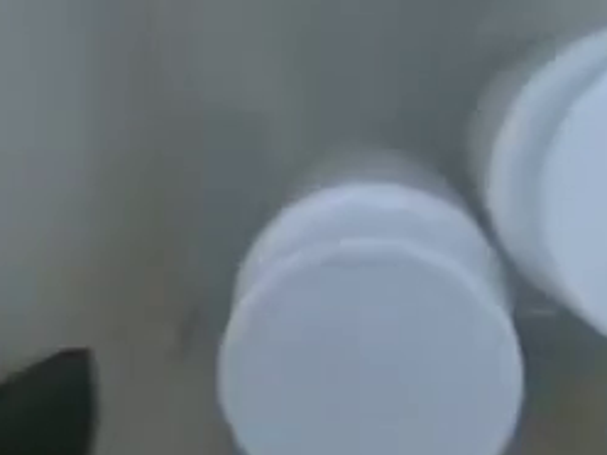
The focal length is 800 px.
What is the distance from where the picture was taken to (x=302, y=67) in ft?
0.533

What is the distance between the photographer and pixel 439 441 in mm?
94

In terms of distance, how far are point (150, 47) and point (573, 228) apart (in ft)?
0.327

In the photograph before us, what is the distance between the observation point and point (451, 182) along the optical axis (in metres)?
0.163

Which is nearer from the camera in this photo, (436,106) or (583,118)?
(583,118)

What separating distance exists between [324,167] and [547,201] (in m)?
0.076

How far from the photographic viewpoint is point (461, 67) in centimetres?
15.9

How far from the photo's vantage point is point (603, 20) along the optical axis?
155 mm

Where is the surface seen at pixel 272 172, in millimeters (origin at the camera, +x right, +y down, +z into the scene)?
(-7, -11, 168)

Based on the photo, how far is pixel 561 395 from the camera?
0.167 metres

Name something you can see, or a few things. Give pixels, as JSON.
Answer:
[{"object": "basket", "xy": [62, 128]}]

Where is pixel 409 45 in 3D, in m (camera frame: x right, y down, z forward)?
(0.021, -0.036, 0.160)

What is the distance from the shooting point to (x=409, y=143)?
164mm

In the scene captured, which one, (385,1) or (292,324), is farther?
(385,1)

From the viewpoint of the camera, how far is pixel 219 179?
0.169m

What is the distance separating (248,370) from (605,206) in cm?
4.7

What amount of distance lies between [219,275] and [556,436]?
0.264 ft
